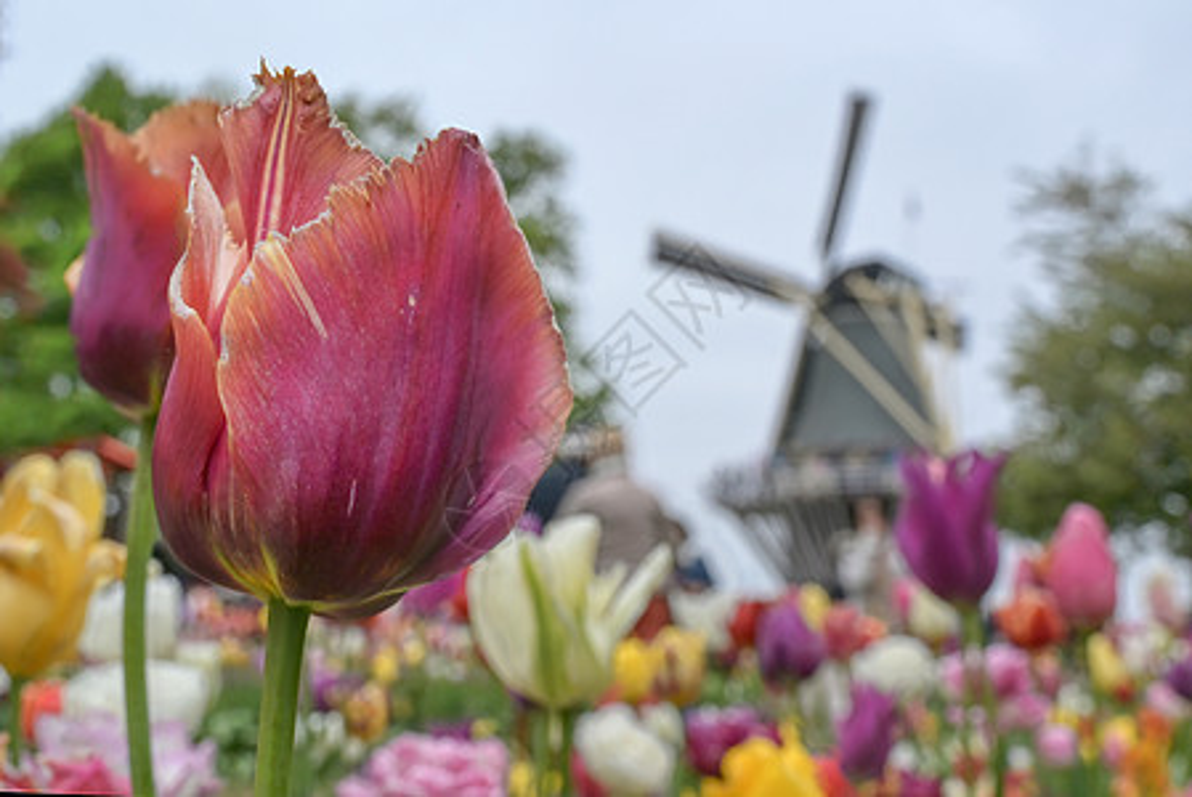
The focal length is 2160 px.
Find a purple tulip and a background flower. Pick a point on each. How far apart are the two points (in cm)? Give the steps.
Purple tulip: pixel (951, 524), depth ≈ 85.9 cm
Background flower: pixel (556, 612), depth ≈ 73.6 cm
Difference across the image ≈ 15.7 cm
Depth difference = 85.9 - 73.6 = 12.3 cm
Total distance = √(difference across the image² + depth difference²) = √(15.7² + 12.3²) = 19.9 cm
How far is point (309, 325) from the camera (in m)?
0.464
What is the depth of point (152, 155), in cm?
56.9
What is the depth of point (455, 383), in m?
0.471
